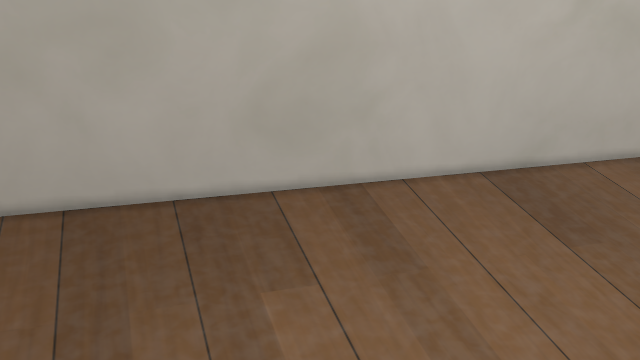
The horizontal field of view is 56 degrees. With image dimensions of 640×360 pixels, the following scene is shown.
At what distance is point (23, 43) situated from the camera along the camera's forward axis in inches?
53.20

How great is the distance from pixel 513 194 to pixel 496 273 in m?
0.447

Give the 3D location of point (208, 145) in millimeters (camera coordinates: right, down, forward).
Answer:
(-299, -93, 1613)

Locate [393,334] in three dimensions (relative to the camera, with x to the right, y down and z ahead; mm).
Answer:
(153, 321, 1250)

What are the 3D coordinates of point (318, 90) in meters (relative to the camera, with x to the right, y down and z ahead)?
(-0.004, -0.244, 1.641)

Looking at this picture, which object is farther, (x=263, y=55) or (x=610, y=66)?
(x=610, y=66)

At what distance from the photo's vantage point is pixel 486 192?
184.3cm

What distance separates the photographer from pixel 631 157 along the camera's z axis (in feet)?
7.107

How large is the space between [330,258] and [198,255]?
319 mm

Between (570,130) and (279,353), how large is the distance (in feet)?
4.386

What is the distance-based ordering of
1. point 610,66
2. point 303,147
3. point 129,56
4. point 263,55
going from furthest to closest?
point 610,66, point 303,147, point 263,55, point 129,56

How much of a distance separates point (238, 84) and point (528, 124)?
0.964m

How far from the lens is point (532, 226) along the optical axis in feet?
5.524

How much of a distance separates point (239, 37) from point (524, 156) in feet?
3.439

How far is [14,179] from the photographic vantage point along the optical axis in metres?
1.489

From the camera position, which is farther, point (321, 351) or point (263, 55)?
point (263, 55)

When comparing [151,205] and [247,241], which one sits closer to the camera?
[247,241]

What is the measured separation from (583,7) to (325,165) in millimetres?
903

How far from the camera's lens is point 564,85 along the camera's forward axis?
191.0cm

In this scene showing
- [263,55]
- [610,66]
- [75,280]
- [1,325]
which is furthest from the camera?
[610,66]

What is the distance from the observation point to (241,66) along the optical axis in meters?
1.539

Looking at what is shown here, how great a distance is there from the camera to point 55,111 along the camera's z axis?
144.4 centimetres

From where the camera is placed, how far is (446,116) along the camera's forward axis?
1.819 metres
